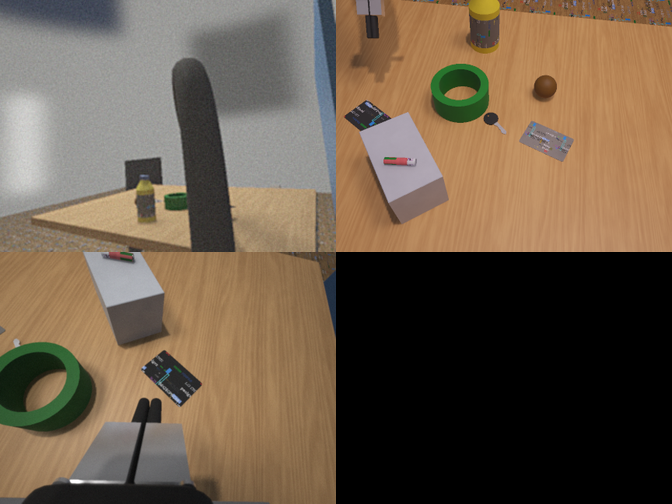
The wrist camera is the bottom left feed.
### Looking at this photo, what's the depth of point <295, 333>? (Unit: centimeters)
Close to 33.2 cm.

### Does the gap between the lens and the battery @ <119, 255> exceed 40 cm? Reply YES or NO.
NO

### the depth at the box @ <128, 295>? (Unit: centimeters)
22.1 cm from the camera.

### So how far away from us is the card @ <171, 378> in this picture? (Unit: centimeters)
The camera is 26.9 cm from the card @ <171, 378>.

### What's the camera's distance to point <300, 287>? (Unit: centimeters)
It's roughly 38.8 cm from the lens.

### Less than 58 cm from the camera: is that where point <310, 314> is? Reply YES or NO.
YES

